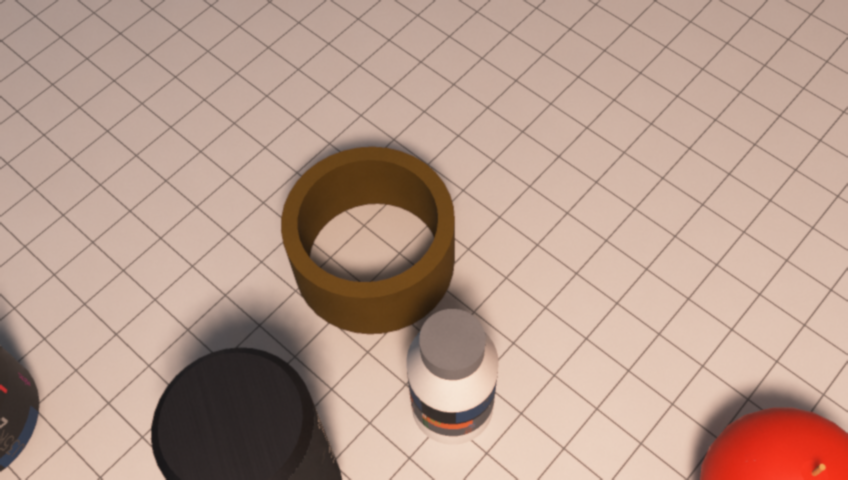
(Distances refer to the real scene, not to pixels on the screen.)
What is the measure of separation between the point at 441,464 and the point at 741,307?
19.1 cm

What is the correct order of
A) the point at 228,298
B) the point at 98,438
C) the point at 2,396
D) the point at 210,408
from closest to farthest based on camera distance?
the point at 210,408 < the point at 2,396 < the point at 98,438 < the point at 228,298

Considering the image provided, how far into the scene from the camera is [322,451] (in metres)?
0.40

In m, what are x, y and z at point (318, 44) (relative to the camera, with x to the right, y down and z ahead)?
(-0.071, -0.131, 0.623)

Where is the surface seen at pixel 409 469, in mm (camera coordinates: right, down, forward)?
(-8, 119, 484)

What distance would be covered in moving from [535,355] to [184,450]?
0.21 metres

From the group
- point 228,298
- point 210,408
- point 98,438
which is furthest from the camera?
point 228,298

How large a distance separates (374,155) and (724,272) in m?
0.21

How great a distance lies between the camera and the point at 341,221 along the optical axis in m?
0.56

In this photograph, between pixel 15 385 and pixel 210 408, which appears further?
pixel 15 385

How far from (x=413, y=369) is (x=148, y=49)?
321 mm

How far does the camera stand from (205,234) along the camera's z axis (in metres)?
0.56

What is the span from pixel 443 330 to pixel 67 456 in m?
0.22

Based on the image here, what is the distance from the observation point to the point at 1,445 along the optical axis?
46.9 centimetres

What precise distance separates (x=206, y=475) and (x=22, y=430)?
171 mm

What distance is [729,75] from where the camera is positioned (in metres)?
0.60

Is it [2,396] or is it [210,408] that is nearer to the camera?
[210,408]

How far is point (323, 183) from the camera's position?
0.52m

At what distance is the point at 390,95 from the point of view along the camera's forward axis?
23.66 inches

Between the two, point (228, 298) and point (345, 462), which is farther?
point (228, 298)

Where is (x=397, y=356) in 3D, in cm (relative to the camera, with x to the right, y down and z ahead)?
(-1.5, 6.4, 51.4)

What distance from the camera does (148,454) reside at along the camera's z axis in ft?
1.61

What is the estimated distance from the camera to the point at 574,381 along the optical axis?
505 millimetres
